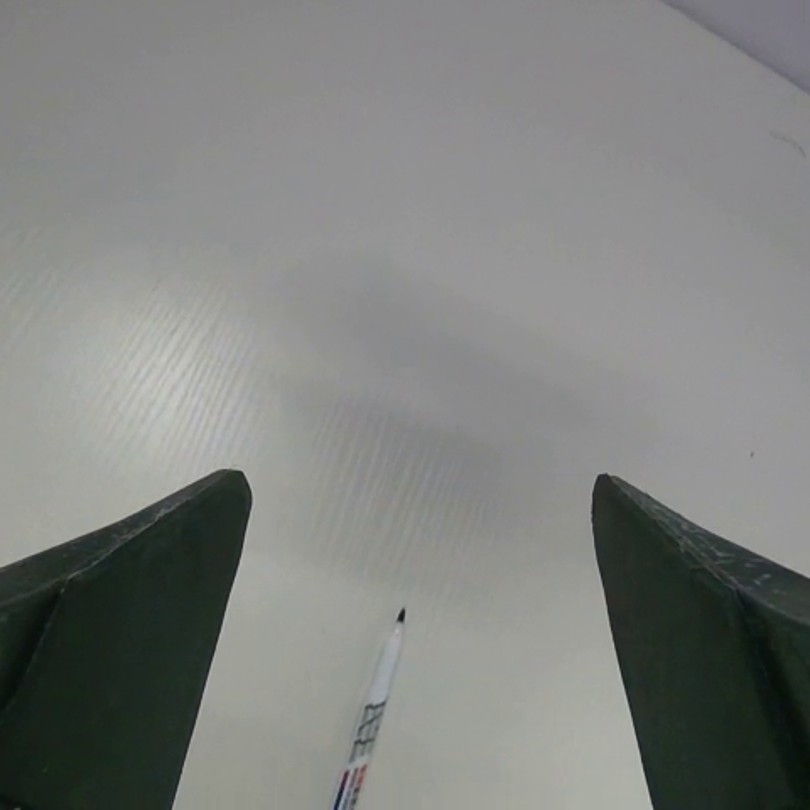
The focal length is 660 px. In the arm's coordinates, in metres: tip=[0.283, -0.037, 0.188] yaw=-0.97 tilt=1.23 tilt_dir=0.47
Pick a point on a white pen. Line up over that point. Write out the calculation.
White pen: pixel (372, 712)
Where the gripper would land: (313, 568)
Gap right in the picture ≈ 0.030 m
Gap up in the picture ≈ -0.063 m
Picture right, in the arm's axes = (cos(yaw), sin(yaw)) = (cos(-0.97), sin(-0.97)) = (0.565, -0.825)
Picture up, in the arm's axes = (-sin(yaw), cos(yaw)) = (0.825, 0.565)
Move = gap right × picture right + gap up × picture up = 0.030 × (0.565, -0.825) + (-0.063) × (0.825, 0.565) = (-0.035, -0.060) m
Goal = tip + move = (0.283, -0.037) + (-0.035, -0.060) = (0.248, -0.097) m
Length of the move = √((-0.035)² + (-0.060)²) = 0.069 m
Lined up before the move (within 0.02 m)? 0.069 ≥ 0.02, so no
